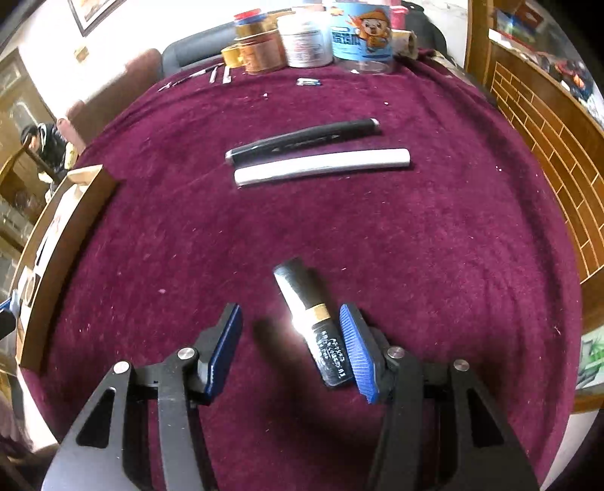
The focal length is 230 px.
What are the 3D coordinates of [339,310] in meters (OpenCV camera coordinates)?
(0.028, 0.035, 0.124)

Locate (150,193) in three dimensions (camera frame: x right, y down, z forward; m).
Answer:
(-0.151, -0.058, 0.213)

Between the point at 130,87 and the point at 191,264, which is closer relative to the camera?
the point at 191,264

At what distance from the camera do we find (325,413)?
98 millimetres

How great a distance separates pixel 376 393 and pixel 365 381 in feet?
0.033

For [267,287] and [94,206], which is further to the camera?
[94,206]

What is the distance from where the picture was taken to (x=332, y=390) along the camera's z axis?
0.340 ft

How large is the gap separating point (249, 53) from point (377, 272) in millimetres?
405

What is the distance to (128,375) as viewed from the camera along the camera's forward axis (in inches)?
2.30

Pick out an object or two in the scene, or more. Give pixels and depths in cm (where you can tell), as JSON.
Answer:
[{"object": "white cylinder", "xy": [321, 166], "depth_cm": 16.7}, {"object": "gold band", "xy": [320, 311]}, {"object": "black marker", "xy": [302, 142], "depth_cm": 18.9}]

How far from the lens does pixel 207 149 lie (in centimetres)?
22.8

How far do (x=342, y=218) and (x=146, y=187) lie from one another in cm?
21.4

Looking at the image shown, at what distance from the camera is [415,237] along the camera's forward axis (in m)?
0.136

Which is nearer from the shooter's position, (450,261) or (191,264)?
(450,261)

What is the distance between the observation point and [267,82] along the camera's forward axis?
0.297 meters

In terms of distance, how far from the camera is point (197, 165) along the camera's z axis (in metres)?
0.216

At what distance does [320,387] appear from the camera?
106 mm

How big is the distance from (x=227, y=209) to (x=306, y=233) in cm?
6.8
